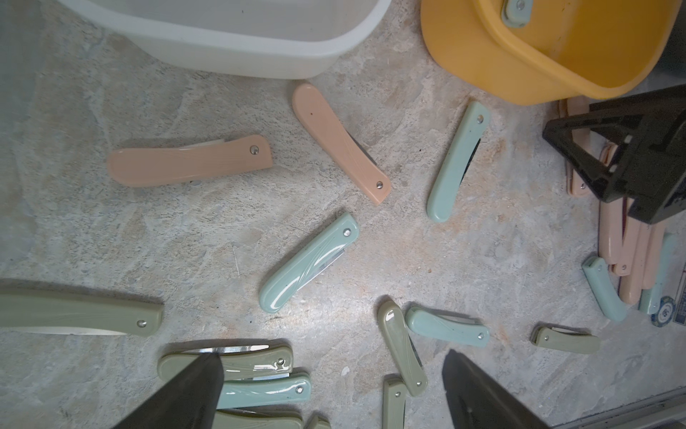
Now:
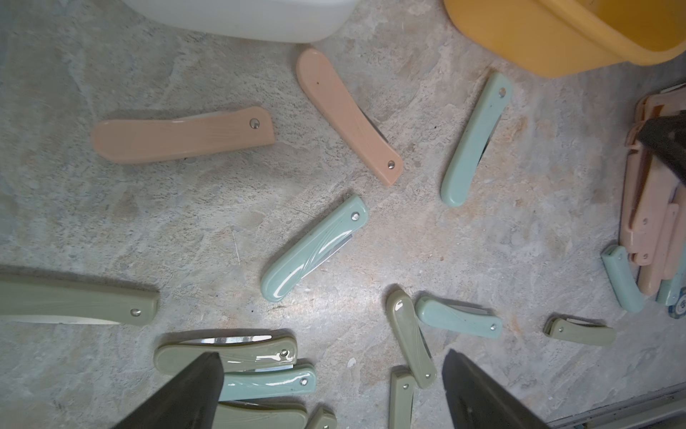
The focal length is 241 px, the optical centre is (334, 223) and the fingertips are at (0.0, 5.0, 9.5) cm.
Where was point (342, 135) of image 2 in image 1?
[334, 158]
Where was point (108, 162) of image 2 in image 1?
[121, 185]
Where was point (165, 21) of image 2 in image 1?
[175, 63]
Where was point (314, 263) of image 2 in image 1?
[309, 276]
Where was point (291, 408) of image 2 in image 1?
[287, 415]
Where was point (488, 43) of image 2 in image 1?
[465, 76]
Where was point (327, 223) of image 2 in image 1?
[320, 238]
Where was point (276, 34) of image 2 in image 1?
[274, 73]
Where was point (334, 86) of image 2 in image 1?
[326, 116]
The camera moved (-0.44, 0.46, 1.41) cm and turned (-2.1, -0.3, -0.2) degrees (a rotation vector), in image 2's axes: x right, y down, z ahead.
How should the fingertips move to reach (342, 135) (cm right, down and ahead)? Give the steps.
Same point in image 1: (334, 158)
Lens distortion: small
Without the rotation = (334, 158) rotated by (2.1, 0.3, 0.2) degrees = (336, 148)
Disparity in y = 148 - 135 = 13 px
Pixels from centre = 148 - 223 = -75 px
Depth = (focal length * move down - pixels from centre * move ahead) / disparity = (241 * 0.46 - (-75) * 1.41) / 13 = (110.86 - (-105.75)) / 13 = 216.61 / 13 = 16.7 cm
Right of the camera ≈ 0.5 cm
Down from the camera ≈ -5.8 cm
From the fingertips = (right, down, depth) - fingertips = (0.5, -5.8, 16.7) - (0.0, 5.0, 9.5) = (0.5, -10.8, 7.2) cm
If I closed now, would that point be between the fingertips? no
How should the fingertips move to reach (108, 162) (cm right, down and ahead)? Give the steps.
Same point in image 1: (121, 185)
Lens distortion: small
Without the rotation = (121, 185) rotated by (2.1, 0.3, 0.2) degrees = (122, 175)
Disparity in x = 122 - 108 = 14 px
Pixels from centre = 122 - 334 = -212 px
Depth = (focal length * move right - pixels from centre * move ahead) / disparity = (241 * (-0.44) - (-212) * 1.41) / 14 = (-106.04 - (-298.92)) / 14 = 192.88 / 14 = 13.8 cm
Right of the camera ≈ -13.0 cm
Down from the camera ≈ -3.3 cm
From the fingertips = (right, down, depth) - fingertips = (-13.0, -3.3, 13.8) - (0.0, 5.0, 9.5) = (-13.0, -8.3, 4.3) cm
If I closed now, would that point be between the fingertips? no
